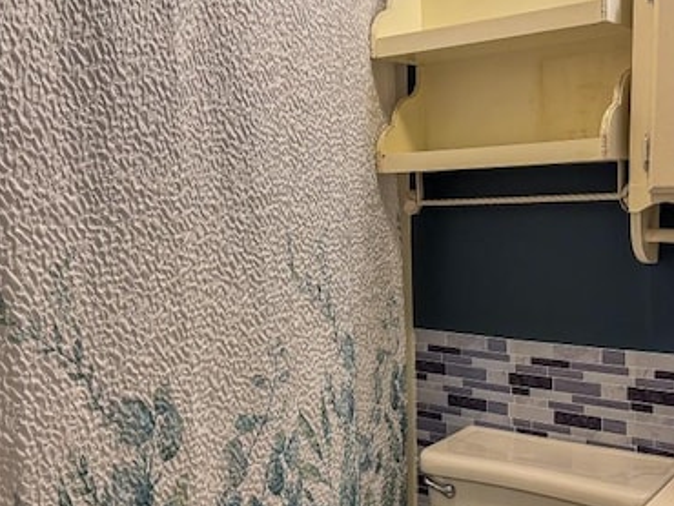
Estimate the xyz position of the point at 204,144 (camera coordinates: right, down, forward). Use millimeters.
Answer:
(-205, -169, 1315)

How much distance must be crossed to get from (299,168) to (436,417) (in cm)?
74

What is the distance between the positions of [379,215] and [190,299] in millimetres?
593

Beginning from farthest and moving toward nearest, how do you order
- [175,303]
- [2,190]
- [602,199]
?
[602,199] > [175,303] > [2,190]

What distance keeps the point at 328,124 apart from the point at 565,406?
2.54 ft

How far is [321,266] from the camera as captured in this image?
158cm

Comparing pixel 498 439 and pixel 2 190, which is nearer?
pixel 2 190

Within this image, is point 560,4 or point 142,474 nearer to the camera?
point 142,474

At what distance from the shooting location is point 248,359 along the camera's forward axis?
140cm

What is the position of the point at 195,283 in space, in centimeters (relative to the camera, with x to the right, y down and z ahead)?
(-22, 5, 130)

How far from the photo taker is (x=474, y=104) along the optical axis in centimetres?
176

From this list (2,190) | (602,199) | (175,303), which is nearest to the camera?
(2,190)

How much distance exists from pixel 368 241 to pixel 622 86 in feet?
1.98

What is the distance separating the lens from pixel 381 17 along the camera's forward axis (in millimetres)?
1720

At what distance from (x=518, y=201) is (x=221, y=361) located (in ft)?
2.40

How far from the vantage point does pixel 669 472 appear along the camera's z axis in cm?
150

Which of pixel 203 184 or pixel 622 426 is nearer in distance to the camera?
pixel 203 184

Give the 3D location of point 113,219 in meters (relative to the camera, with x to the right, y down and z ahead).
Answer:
(-0.31, -0.05, 1.17)

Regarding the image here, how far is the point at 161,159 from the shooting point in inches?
48.8

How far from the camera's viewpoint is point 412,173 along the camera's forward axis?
73.2 inches

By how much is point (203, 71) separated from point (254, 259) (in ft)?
1.04

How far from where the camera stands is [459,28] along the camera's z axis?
5.18 feet

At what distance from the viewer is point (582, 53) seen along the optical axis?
1598 mm
